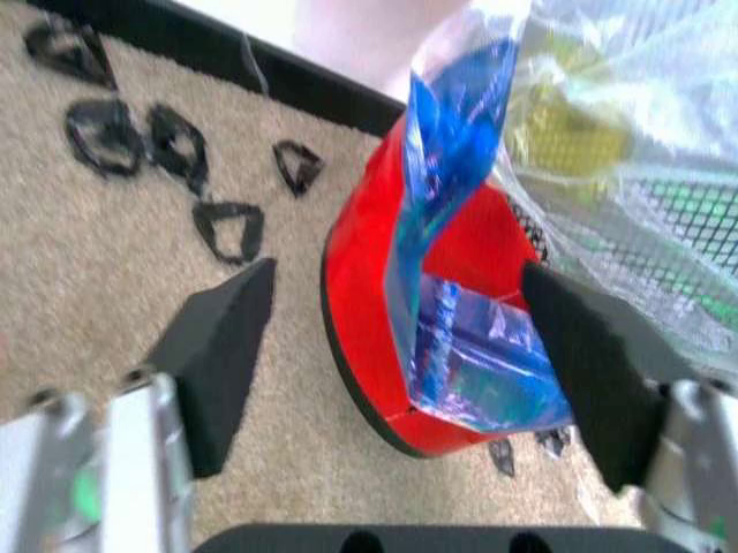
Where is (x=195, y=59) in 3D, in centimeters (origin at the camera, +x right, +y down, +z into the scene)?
(-18.3, -17.4, 39.7)

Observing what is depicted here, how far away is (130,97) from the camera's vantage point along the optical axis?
0.36 m

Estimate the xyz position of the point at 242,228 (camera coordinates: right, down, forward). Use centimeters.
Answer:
(-12.3, -3.6, 37.0)

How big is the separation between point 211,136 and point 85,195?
12.4 cm

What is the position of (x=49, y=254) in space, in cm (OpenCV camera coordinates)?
(-23.7, -1.3, 27.6)

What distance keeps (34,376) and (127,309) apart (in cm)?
6.3

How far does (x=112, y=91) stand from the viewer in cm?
34.8

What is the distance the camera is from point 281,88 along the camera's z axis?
442 mm

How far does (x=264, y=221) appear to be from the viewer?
0.39 metres

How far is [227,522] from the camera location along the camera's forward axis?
27.1 centimetres

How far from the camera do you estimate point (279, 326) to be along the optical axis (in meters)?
0.35

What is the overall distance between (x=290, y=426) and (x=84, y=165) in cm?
23.9

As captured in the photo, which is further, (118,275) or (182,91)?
(182,91)

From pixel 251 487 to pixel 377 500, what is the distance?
0.11 m

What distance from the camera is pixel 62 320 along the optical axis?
0.27 meters

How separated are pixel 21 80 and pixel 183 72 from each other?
134mm

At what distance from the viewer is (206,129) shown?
0.39 meters

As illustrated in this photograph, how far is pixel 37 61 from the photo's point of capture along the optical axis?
32.2cm

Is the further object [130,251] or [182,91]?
[182,91]

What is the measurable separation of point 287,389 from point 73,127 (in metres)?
0.25
